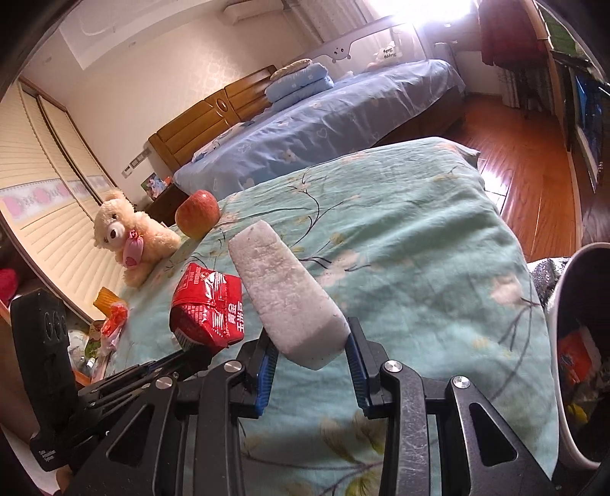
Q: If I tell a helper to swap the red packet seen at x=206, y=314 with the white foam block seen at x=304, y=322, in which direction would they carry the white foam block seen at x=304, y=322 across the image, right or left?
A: Left.
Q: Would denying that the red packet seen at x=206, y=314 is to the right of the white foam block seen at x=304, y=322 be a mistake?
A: No.
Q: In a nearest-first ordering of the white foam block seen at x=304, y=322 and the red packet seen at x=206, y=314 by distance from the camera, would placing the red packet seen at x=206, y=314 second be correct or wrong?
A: Correct.
